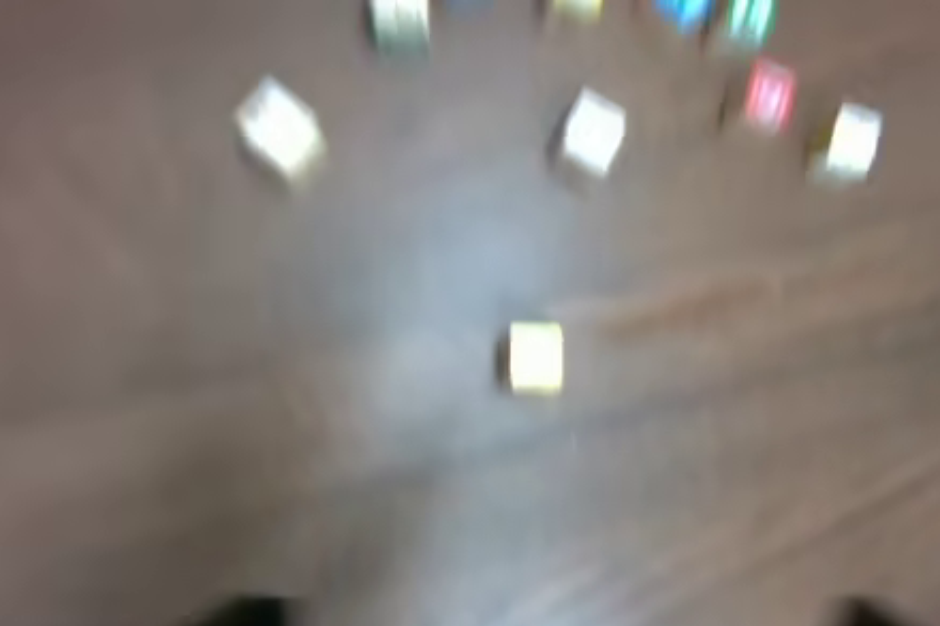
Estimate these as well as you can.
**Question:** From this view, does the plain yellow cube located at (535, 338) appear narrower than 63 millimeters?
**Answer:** yes

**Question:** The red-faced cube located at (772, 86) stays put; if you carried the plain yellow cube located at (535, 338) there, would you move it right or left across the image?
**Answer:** right

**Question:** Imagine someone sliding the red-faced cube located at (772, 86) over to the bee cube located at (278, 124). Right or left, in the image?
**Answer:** left

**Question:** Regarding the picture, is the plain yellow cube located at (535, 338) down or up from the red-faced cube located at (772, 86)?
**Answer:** down

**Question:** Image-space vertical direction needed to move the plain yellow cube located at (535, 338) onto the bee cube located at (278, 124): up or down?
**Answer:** up

